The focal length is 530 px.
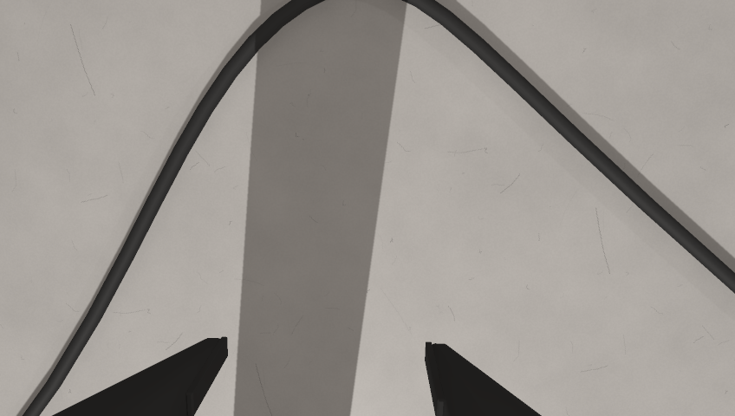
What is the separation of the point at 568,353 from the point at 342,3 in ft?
0.603

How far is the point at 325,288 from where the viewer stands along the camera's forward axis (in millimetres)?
242

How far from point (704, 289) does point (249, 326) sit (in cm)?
20.5

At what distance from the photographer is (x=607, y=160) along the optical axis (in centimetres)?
22.4

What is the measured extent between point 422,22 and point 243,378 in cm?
17.9

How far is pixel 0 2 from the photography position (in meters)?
0.226

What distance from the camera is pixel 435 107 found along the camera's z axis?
22.9 cm

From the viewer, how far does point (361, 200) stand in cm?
23.6

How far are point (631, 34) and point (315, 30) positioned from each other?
0.132 m

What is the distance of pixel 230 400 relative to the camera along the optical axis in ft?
0.827

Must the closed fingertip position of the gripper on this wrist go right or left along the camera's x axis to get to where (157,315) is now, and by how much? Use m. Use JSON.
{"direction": "left", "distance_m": 0.087}

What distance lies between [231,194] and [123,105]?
60 mm

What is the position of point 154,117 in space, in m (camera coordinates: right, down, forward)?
(-0.092, -0.039, 0.232)

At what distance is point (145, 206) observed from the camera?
23.2cm

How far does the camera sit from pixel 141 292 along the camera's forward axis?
245mm

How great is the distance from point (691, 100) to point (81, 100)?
0.261 m

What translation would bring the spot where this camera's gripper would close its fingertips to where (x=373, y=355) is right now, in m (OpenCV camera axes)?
(0.012, 0.035, 0.120)

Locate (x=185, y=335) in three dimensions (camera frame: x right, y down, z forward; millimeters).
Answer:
(-85, 59, 248)

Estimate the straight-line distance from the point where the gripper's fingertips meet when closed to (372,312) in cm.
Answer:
11.9

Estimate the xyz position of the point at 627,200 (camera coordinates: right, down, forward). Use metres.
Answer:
(0.113, -0.003, 0.233)

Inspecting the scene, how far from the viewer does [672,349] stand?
0.796 ft
